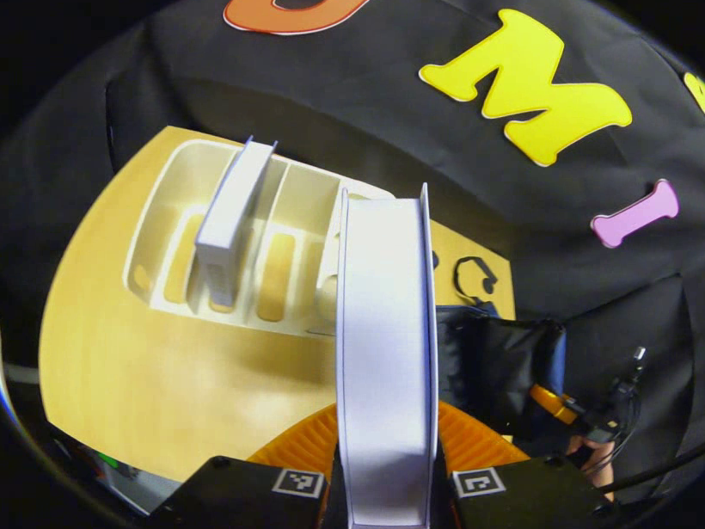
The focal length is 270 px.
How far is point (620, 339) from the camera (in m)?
0.703
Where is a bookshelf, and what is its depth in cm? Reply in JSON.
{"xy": [179, 189], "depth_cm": 29.4}
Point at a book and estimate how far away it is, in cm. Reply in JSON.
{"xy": [385, 353], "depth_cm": 10.2}
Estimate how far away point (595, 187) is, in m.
0.460
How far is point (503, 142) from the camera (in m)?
0.417
